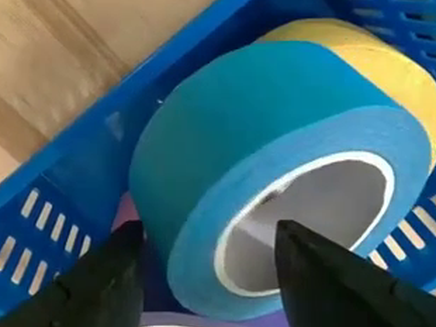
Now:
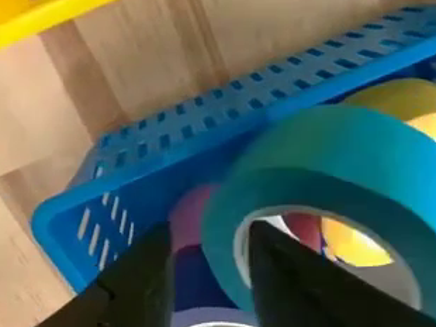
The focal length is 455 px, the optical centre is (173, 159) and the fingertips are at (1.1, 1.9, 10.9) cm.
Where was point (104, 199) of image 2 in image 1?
[26, 210]
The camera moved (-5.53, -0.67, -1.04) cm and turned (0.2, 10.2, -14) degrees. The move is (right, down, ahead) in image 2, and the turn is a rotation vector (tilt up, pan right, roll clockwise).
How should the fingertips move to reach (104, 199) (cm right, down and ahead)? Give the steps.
Same point in image 1: (26, 210)
Lens distortion: small
Corrected for the turn = (26, 210) rotated by (-0.2, -10.2, 14) degrees = (-78, 165)
Parallax in x = -78 − 104 = -182 px
Pixels from centre = -78 − 173 = -251 px
Depth = (focal length × move right − pixels from centre × move ahead) ÷ parallax = (455 × (-5.53) − (-251) × (-1.04)) ÷ (-182) = (-2516.15 − 261.04) ÷ (-182) = -2777.19 ÷ (-182) = 15.3 cm
Right of the camera = (x − centre x) × depth ÷ focal length = (104 − 173) × 15.3 ÷ 455 = -2.3 cm
Down from the camera = (y − centre y) × depth ÷ focal length = (199 − 159) × 15.3 ÷ 455 = 1.3 cm
Offset = (right, down, depth) − fingertips = (-2.3, 1.3, 15.3) − (1.1, 1.9, 10.9) = (-3.4, -0.6, 4.4) cm
If I closed now, would that point be between the fingertips? no
